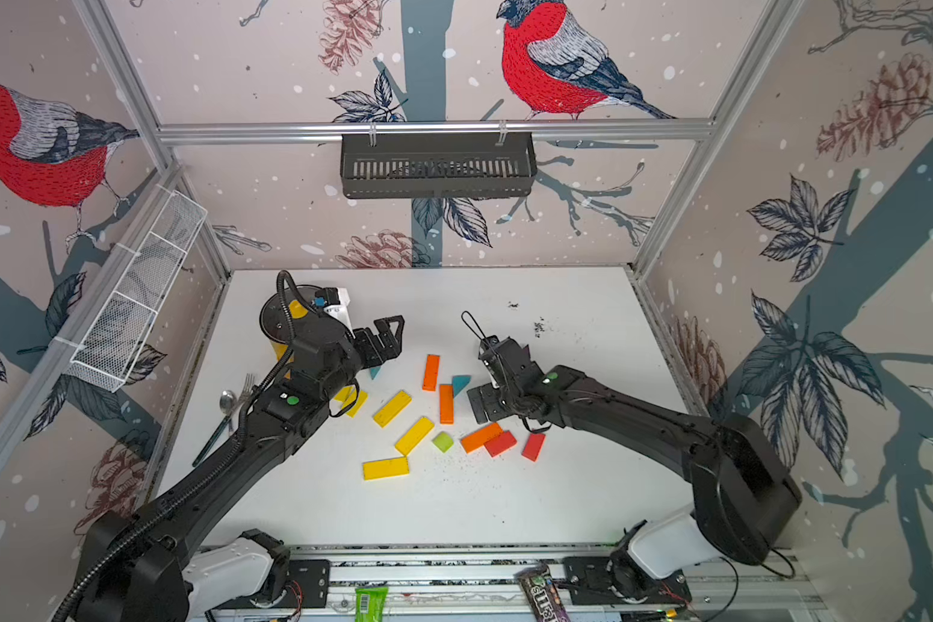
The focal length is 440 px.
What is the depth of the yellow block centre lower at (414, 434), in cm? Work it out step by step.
Actual span ≈ 9.6 cm
Endpoints: (397, 451), (430, 418)
Span in pixels = √((430 - 397)² + (451 - 418)²) = 47 px
Distance from the camera = focal length × actual span / span in pixels = 440 × 9.6 / 47 = 89.9 cm
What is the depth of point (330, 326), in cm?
61.1
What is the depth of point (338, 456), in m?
0.902
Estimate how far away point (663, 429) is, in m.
0.497
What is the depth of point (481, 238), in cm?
120.9
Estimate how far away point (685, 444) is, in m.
0.470
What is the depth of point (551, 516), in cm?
83.1
